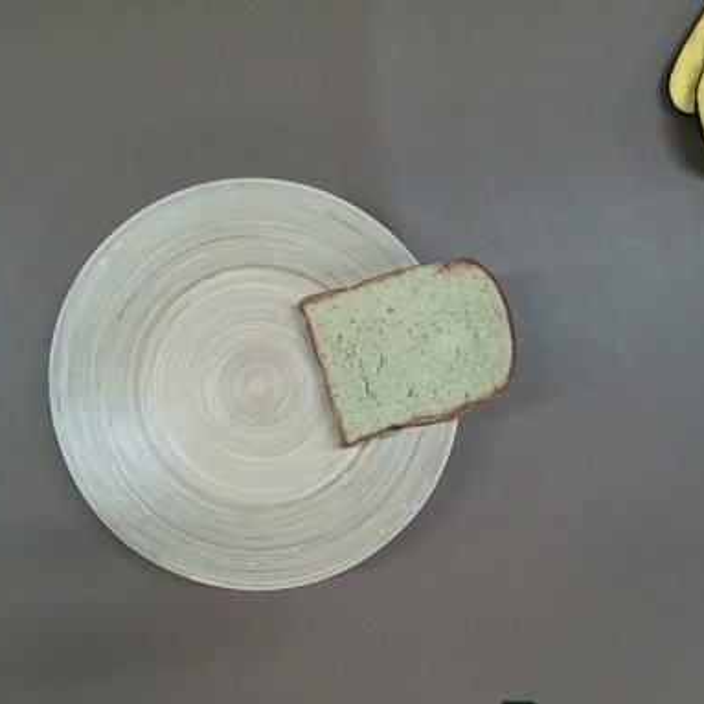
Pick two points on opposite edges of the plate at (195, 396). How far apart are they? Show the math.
Actual span ≈ 30.4 cm
Opposite edges: (194, 188), (295, 585)
Apparent span = √((295 − 194)² + (585 − 188)²) = 410 px
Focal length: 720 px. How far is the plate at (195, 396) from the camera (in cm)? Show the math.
Distance = focal length × actual span ÷ apparent span = 720 × 30.4 ÷ 410 = 53.4 cm
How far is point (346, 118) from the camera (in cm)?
54.7
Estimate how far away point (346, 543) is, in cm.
54.7
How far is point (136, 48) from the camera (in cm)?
53.7
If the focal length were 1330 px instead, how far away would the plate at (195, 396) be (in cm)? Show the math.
Distance = focal length × actual span ÷ apparent span = 1330 × 30.4 ÷ 410 = 98.6 cm
